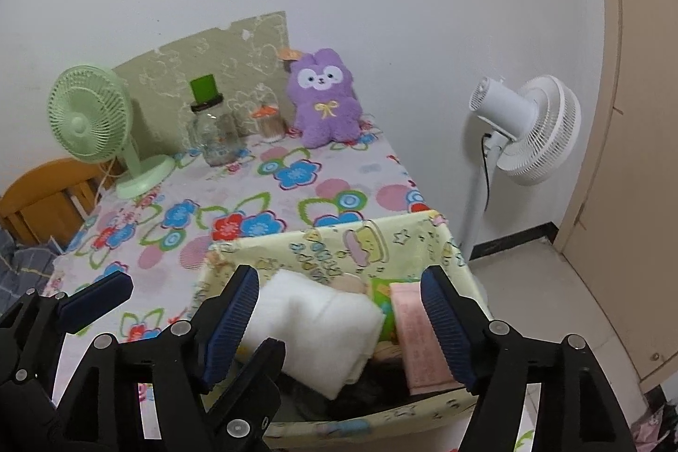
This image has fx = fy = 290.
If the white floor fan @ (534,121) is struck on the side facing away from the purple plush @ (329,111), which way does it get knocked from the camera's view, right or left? Left
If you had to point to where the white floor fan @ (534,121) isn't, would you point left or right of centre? Left
